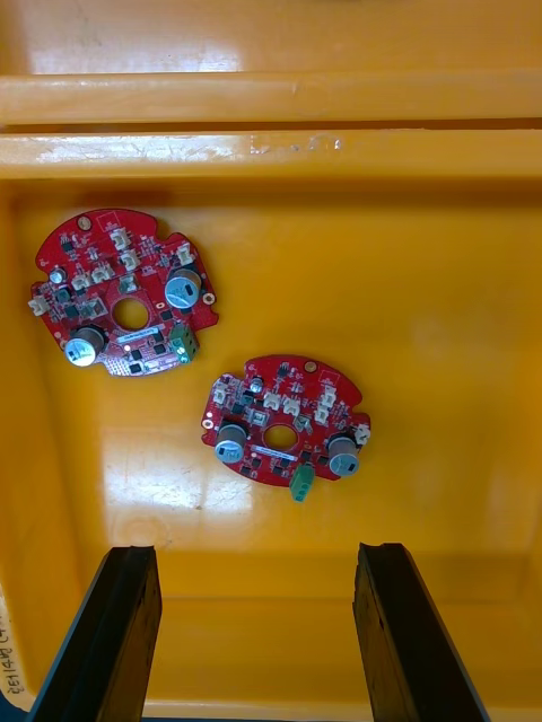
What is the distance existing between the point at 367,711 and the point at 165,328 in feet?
0.818

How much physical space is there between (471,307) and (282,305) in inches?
3.94

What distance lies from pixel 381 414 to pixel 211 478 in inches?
4.35

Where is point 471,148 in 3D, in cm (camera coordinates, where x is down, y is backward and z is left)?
(-7.0, -15.2, -7.3)

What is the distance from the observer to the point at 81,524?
11.44 inches

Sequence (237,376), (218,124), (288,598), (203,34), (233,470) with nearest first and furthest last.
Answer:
(218,124) < (203,34) < (237,376) < (233,470) < (288,598)

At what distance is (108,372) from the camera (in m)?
0.250

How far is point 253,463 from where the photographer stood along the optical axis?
0.871 ft

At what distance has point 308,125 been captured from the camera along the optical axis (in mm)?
152

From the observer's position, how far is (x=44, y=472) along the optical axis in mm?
259

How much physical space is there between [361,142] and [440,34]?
92mm

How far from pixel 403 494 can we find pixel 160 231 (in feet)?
0.694

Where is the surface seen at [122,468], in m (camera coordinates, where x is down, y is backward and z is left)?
(0.074, -0.275, 0.086)

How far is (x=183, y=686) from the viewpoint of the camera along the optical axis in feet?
0.869

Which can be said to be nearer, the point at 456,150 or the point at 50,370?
the point at 456,150

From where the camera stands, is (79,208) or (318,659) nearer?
(79,208)

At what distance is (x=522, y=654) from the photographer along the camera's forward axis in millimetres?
274

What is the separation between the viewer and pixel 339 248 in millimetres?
226

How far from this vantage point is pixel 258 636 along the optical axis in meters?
0.290

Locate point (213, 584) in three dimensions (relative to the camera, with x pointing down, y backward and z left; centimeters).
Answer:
(16.3, -30.6, 3.2)

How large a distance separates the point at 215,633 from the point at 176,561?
53 millimetres

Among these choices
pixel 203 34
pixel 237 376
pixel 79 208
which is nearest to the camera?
pixel 203 34

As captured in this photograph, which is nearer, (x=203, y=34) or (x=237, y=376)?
(x=203, y=34)
